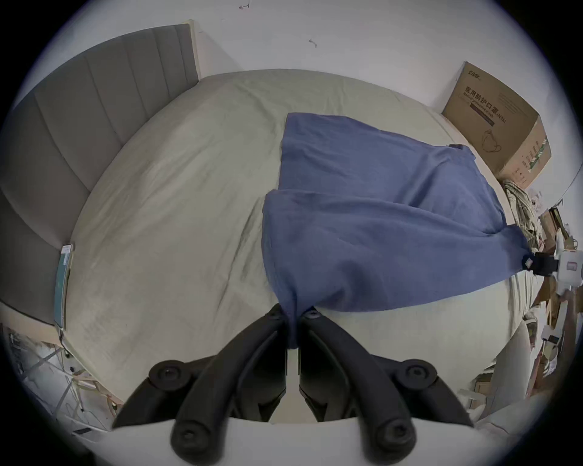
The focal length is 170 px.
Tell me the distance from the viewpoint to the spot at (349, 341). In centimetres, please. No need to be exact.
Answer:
7 centimetres
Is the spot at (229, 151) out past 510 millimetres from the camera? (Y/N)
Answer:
N
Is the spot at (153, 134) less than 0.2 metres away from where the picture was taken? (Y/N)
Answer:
N
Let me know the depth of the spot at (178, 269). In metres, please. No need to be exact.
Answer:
0.16 metres
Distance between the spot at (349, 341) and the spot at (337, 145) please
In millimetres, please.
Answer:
283 millimetres
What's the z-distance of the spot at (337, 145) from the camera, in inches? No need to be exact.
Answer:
10 inches
